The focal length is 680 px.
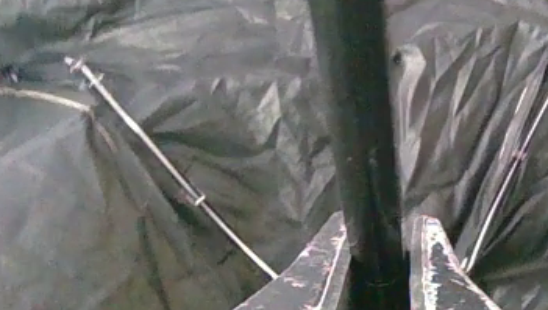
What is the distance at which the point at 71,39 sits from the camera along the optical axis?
38.5 centimetres

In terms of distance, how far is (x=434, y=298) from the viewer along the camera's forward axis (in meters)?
0.093

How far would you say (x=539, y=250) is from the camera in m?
0.279

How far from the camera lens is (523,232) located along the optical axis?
28.0 centimetres

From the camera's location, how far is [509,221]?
282mm

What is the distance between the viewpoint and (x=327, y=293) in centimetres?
9.7

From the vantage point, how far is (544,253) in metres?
0.278
